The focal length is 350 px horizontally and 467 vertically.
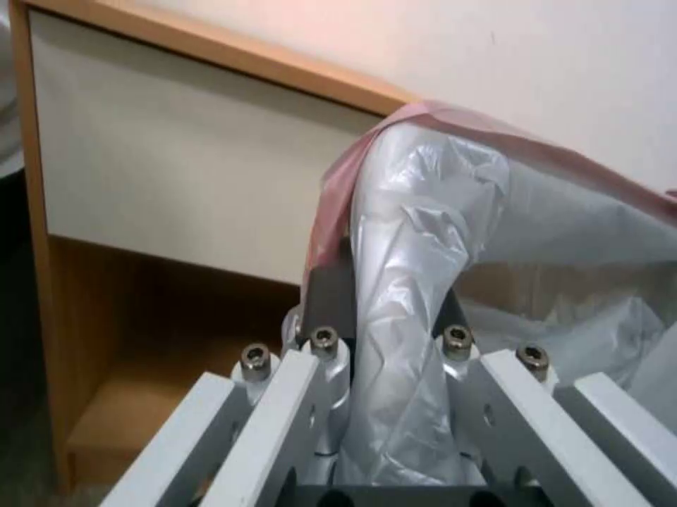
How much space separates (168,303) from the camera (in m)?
0.625

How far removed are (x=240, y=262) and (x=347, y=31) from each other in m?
0.397

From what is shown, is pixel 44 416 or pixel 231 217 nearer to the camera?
pixel 231 217

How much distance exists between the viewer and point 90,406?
442 millimetres

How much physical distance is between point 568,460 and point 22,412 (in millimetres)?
634

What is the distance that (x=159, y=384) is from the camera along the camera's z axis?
496 mm

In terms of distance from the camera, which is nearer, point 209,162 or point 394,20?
point 209,162

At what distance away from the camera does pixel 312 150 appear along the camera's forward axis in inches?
12.41

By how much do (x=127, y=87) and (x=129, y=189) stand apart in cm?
6.7

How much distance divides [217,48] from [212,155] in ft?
0.229

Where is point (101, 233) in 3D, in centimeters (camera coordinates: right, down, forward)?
(-22.3, -1.3, 32.1)

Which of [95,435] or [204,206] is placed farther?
[95,435]

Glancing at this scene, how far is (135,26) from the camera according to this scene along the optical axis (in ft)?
0.844

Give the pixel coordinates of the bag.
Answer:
[423,211]

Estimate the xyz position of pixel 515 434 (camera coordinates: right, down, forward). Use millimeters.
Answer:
(38, 30, 74)

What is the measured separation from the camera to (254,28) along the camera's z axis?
0.572 metres

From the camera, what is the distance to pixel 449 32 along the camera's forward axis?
0.609 m

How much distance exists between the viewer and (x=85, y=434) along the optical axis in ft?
1.368
